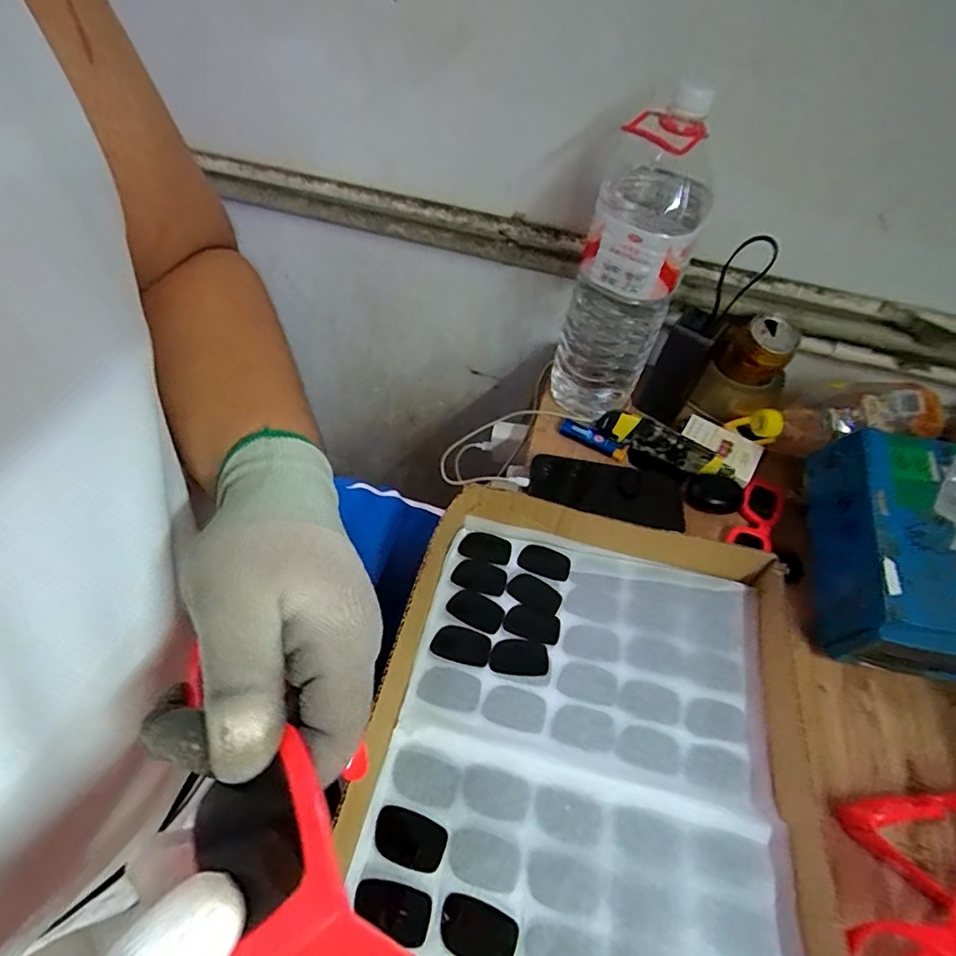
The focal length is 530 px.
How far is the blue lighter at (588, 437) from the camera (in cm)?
61.3
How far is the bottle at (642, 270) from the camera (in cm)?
54.3
